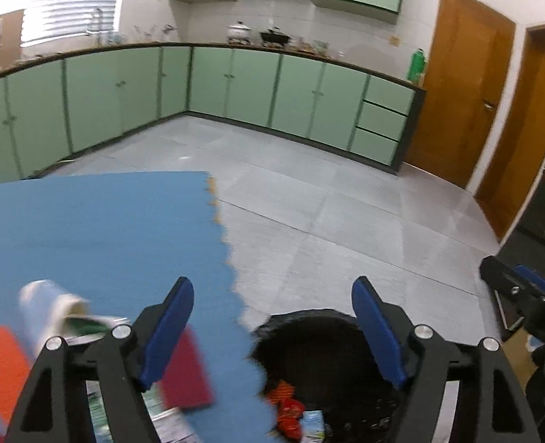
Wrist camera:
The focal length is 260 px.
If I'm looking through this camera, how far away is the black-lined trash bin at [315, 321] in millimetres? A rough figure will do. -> 484 mm
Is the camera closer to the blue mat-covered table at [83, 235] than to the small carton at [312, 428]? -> Yes
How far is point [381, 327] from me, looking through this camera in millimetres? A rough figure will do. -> 80 mm
